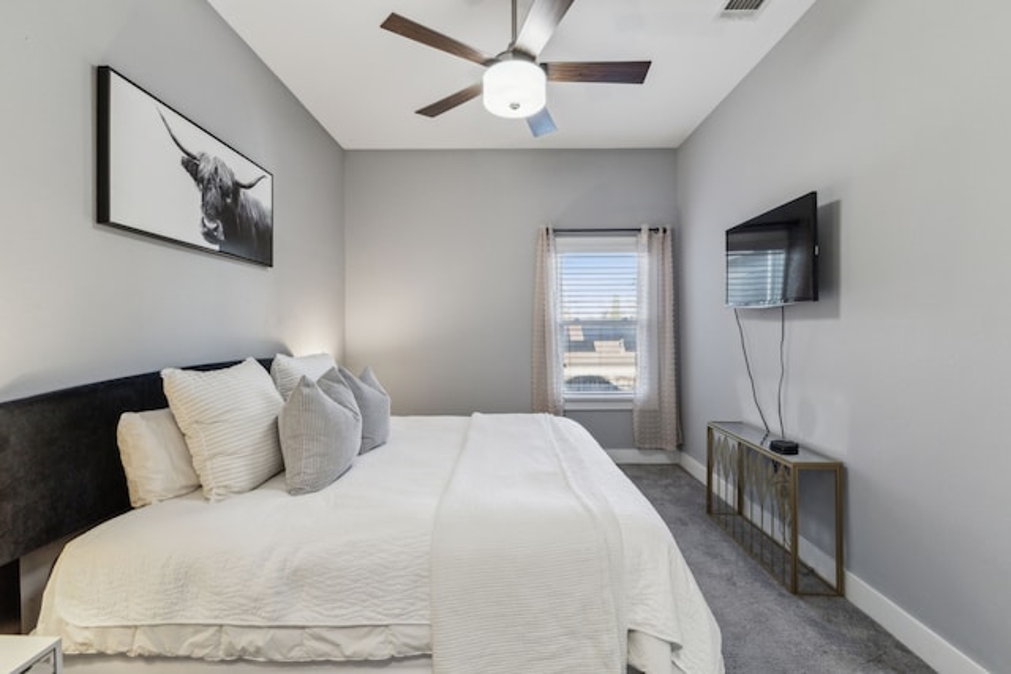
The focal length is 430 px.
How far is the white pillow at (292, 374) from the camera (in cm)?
215.7
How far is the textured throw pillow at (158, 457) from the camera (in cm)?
144.6
